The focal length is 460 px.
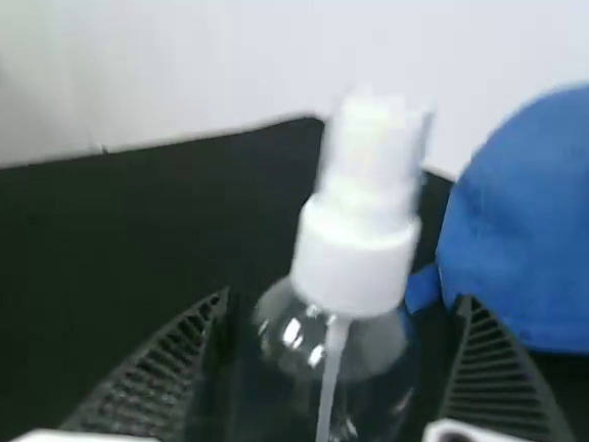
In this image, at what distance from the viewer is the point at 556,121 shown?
222mm

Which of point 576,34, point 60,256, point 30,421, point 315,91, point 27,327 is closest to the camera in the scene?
point 30,421

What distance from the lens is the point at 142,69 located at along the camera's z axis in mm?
830

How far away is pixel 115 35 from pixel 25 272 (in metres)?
0.735

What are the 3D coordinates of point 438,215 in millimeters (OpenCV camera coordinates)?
(108, -4, 353)

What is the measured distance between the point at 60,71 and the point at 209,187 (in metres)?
0.975

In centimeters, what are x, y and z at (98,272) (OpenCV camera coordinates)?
(-10.6, 2.8, 25.0)

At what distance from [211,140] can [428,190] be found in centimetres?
19.0

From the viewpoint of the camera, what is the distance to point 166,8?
2.315 feet

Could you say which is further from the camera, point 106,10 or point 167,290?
point 106,10

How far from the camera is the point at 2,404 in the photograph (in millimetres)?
178

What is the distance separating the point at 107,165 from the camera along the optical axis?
35.2cm

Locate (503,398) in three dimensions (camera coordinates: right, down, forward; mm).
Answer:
(39, 33, 87)

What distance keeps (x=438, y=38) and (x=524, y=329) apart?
0.313 metres

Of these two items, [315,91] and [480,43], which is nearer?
[480,43]

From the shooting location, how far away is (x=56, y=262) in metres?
0.253

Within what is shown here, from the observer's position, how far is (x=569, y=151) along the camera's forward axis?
207 millimetres

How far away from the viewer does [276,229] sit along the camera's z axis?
0.301 m

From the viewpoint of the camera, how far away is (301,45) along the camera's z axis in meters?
0.549

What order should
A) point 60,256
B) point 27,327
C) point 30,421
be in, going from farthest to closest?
1. point 60,256
2. point 27,327
3. point 30,421

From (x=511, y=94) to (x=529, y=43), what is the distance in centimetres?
4.3

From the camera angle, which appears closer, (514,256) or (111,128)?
(514,256)

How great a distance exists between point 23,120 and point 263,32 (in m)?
1.088
